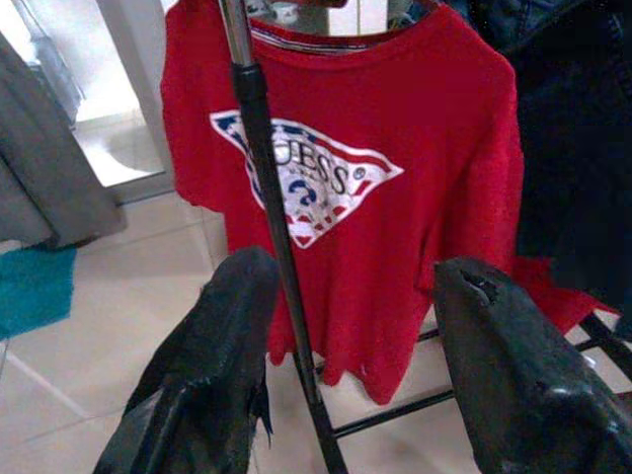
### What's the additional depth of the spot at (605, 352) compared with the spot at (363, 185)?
45.3 centimeters

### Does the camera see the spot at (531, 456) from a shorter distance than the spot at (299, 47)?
yep

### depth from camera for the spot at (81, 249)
121.3 centimeters

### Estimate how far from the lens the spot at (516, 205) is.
38.6 centimeters

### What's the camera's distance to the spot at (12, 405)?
90.9 centimeters

